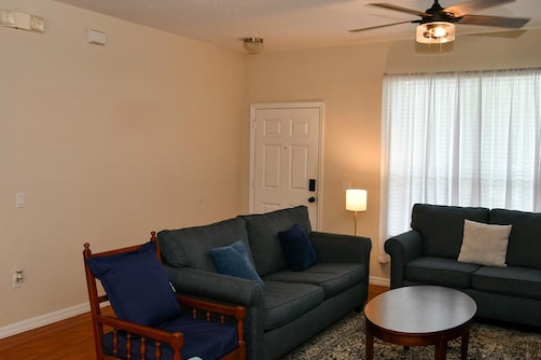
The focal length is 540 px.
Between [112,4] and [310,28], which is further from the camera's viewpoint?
[310,28]

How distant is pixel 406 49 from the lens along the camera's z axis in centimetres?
589

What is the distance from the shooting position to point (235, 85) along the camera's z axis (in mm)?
6871

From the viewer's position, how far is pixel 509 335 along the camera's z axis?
4.46 m

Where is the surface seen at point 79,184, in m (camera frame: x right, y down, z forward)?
(-1.73, 0.04, 4.80)

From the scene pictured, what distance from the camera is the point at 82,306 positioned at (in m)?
4.88

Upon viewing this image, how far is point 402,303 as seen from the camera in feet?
12.3

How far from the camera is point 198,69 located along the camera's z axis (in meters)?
6.19

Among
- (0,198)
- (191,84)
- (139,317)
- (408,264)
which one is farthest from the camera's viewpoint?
(191,84)

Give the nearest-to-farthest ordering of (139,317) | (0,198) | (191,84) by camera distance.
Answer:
(139,317), (0,198), (191,84)

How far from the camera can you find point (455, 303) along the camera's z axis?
3766 millimetres

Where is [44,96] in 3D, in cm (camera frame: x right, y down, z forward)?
(-191, -71, 447)

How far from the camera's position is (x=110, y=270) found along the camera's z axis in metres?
2.95

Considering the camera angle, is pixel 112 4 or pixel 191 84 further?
pixel 191 84

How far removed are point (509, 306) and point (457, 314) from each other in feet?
4.05

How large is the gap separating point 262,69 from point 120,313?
4.53 meters

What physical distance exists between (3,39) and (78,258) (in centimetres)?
197

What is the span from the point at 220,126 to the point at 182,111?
0.75 meters

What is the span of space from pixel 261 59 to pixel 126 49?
6.88 feet

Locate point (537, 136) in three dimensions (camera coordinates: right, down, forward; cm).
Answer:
(257, -42, 524)

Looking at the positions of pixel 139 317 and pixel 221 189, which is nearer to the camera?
pixel 139 317

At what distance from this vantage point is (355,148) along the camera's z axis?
6265 mm

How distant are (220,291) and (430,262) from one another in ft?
8.02
